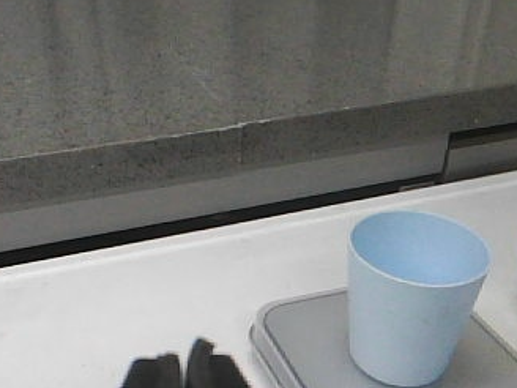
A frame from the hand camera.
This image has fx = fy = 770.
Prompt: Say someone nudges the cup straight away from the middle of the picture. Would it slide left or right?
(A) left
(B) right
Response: B

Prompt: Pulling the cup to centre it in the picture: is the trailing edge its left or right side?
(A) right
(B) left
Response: A

